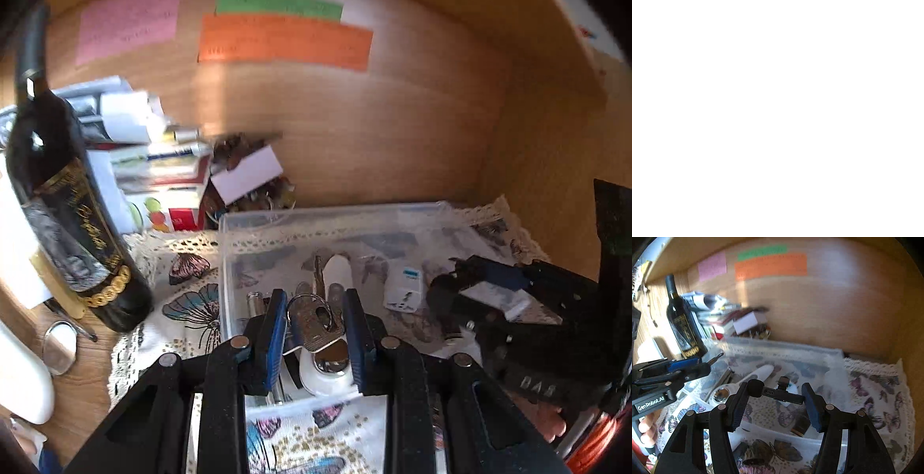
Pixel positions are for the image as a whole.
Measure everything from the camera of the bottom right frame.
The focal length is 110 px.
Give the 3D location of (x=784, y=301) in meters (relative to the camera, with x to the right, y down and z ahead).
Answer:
(0.025, -0.152, 0.276)

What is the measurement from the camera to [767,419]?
0.167 metres

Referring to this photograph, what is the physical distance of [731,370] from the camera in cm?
25.2

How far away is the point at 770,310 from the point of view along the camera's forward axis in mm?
305

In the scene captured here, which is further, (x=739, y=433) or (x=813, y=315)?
(x=813, y=315)

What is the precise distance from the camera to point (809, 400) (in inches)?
3.67

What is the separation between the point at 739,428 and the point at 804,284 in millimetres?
337

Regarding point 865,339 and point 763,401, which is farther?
point 865,339

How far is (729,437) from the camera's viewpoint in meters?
0.141

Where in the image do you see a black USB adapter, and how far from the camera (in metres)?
(784, 396), 0.108 metres

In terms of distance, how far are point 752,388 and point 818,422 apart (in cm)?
7.2

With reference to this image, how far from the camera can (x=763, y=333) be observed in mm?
296

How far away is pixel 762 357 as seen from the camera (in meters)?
0.288

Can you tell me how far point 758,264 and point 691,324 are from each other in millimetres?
238

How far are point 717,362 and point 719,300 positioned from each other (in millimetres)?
190

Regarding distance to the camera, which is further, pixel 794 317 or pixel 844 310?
pixel 794 317

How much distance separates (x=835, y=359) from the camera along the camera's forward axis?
10.30 inches

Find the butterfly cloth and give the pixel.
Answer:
(878, 392)

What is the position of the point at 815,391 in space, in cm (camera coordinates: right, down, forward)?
(7.9, 6.6, 20.4)
